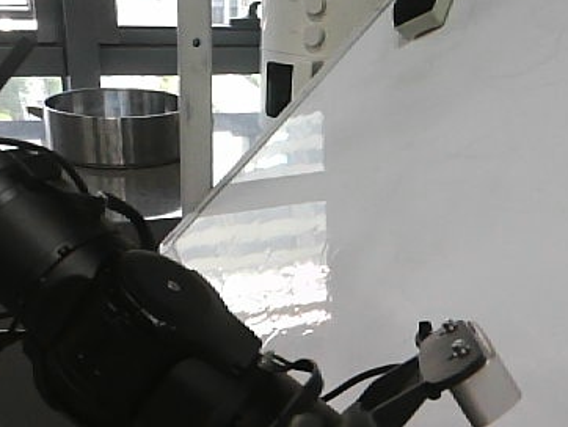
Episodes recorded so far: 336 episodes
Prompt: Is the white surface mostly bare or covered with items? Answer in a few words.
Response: Mostly bare

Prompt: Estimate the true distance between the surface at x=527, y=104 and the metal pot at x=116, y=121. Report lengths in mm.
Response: 673 mm.

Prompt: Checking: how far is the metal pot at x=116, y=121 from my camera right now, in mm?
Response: 1108 mm.

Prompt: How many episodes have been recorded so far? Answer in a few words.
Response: 336 episodes

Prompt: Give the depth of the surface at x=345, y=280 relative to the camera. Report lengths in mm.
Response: 628 mm.

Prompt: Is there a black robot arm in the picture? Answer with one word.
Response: Yes

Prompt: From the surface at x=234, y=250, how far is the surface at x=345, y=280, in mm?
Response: 212 mm.

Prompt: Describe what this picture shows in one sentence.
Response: A black robot arm with a metal-plated attachment reaches across a glossy white surface, with a round metal container and windows in the background.

